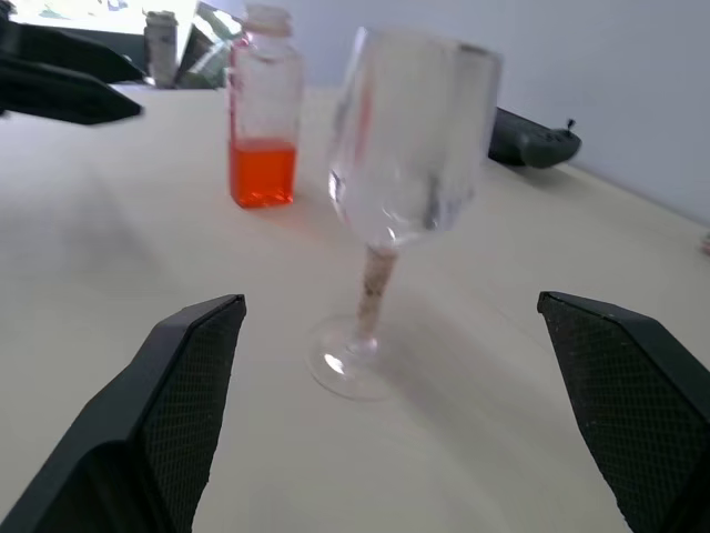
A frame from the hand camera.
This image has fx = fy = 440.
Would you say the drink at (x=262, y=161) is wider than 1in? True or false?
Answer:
True.
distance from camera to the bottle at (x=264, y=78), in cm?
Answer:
The bottle at (x=264, y=78) sits about 32.6cm away.
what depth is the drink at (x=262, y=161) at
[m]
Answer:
The depth is 0.369m.
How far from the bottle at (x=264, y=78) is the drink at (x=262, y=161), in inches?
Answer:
It's about 2.7in.
